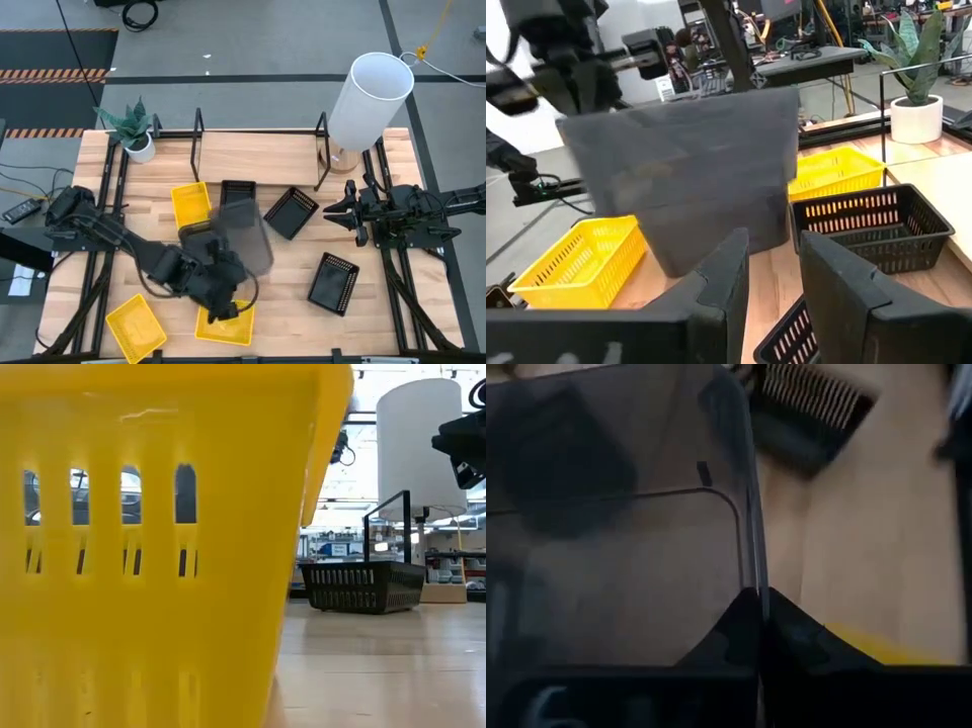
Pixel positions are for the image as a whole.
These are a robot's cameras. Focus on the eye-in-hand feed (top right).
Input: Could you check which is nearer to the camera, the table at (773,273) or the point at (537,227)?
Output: the table at (773,273)
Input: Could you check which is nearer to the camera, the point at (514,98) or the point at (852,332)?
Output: the point at (852,332)
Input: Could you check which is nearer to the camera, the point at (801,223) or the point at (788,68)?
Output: the point at (801,223)
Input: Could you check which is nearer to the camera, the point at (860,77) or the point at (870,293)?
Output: the point at (870,293)
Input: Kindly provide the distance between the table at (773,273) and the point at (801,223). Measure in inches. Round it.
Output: 3 in
